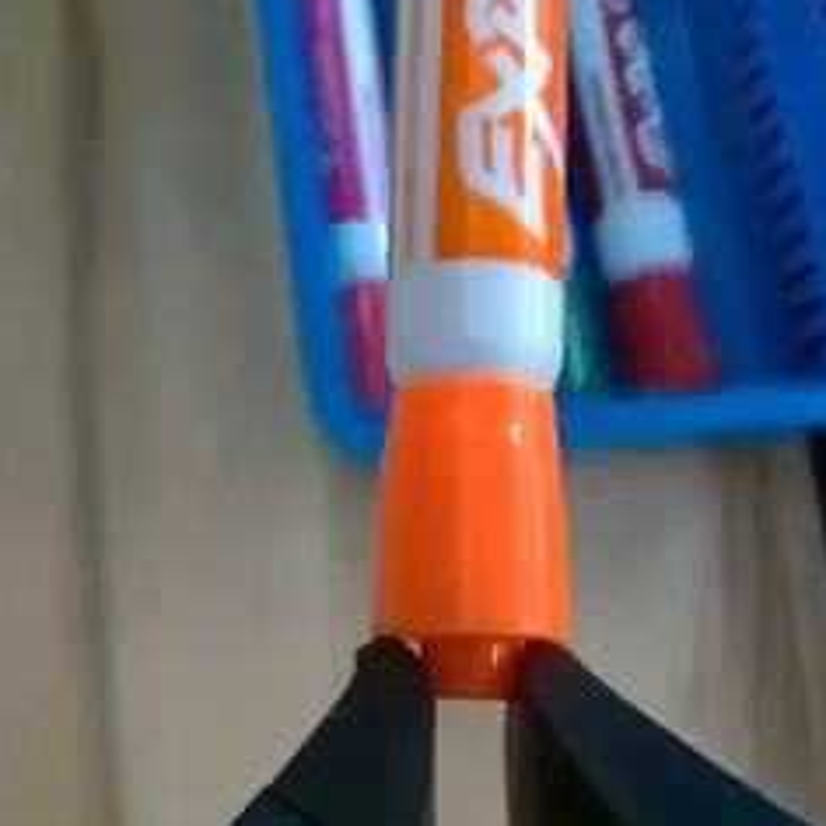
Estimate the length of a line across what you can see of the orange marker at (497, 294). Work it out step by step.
Actual size: about 1.6 cm
Edges: (393, 294), (561, 294)
Size in pixels = 561 - 393 = 168 px
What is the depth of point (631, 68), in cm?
21.0
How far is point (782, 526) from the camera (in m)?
0.214
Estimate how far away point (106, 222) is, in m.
0.202
